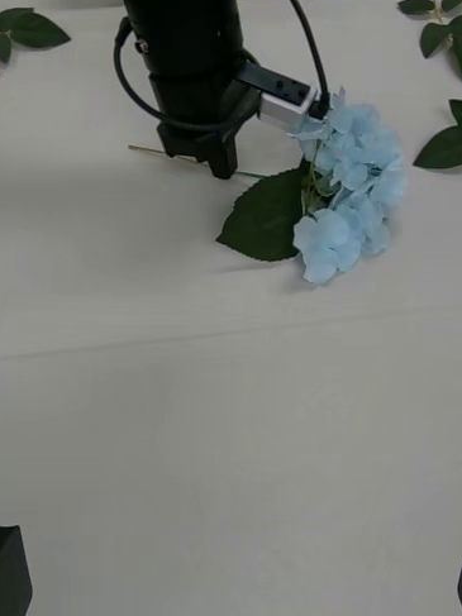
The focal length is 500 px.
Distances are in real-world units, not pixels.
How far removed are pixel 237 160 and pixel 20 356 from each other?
294 millimetres

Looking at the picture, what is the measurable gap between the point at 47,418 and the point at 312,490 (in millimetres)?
229

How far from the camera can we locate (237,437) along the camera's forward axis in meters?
0.416

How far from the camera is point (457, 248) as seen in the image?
1.566 feet

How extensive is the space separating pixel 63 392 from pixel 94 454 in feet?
0.203

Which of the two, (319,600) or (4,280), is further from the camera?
(4,280)

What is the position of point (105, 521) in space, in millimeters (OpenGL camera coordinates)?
(-98, -168, -394)

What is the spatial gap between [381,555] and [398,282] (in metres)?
0.233

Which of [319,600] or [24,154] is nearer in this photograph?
[319,600]

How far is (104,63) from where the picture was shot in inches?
23.62

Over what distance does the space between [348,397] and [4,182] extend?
0.420 meters

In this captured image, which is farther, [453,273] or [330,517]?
[453,273]

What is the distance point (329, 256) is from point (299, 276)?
3.4cm

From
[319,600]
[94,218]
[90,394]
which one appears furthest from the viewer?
[94,218]

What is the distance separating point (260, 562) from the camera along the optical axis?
1.240ft

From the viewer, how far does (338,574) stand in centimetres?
37.2

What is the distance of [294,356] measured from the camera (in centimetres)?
44.1

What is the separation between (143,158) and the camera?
53.8cm

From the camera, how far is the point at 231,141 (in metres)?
0.449

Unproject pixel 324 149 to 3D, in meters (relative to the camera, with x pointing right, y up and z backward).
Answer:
(0.084, 0.142, -0.442)

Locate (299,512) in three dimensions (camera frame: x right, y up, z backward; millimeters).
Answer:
(53, -160, -391)

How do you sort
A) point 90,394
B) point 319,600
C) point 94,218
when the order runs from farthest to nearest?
1. point 94,218
2. point 90,394
3. point 319,600

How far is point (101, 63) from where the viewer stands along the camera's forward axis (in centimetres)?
60.0
